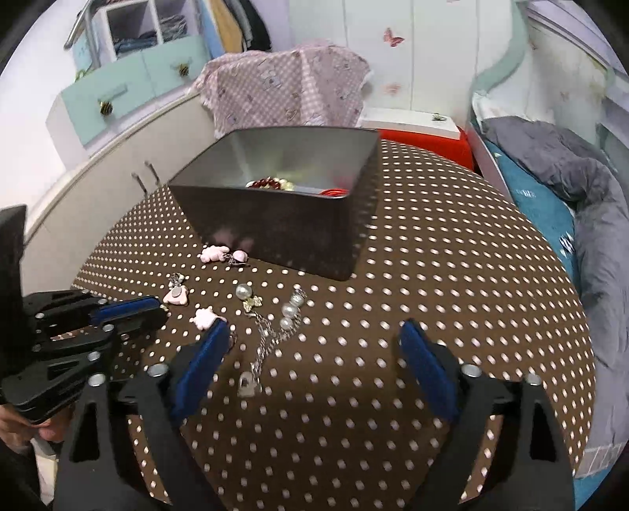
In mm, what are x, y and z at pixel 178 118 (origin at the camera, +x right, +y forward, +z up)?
(-523, 724, 537)

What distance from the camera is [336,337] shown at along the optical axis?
138 mm

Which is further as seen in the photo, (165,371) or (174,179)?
(174,179)

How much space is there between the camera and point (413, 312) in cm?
14.0

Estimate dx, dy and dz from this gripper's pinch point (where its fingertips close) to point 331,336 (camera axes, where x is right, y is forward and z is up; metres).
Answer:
(0.010, 0.009, -0.010)

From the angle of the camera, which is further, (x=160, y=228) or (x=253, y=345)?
(x=160, y=228)

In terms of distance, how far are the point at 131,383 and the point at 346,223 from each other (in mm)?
119

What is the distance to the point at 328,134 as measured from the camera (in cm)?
17.7

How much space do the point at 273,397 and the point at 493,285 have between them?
165 mm

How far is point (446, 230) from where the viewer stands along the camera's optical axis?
0.179 metres

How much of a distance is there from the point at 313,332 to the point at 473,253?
0.135 meters

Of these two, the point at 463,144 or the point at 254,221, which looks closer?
the point at 254,221

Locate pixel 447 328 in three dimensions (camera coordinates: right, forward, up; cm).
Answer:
(8.3, 12.9, -4.4)

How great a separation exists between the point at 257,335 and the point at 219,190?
9.3 cm

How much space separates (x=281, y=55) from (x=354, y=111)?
56.6 centimetres

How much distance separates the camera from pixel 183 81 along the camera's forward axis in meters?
0.743

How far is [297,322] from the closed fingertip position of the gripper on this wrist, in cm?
2.1

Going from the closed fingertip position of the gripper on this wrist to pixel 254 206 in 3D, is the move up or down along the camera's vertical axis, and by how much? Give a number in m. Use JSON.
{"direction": "up", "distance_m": 0.066}

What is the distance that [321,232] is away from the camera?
13.3cm

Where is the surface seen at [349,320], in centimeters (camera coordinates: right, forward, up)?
(2.2, 14.4, -3.8)

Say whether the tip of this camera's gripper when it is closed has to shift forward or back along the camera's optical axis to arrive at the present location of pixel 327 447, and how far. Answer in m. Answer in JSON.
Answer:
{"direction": "back", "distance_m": 0.033}

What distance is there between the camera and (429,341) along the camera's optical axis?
0.087 metres

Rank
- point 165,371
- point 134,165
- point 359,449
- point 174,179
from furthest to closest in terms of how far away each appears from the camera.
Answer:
point 134,165, point 174,179, point 359,449, point 165,371

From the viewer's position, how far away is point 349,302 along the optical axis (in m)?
0.152

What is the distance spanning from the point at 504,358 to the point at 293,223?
15.7 cm

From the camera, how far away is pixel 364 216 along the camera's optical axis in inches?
6.25

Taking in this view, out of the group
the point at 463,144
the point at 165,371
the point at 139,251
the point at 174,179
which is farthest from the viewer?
the point at 463,144
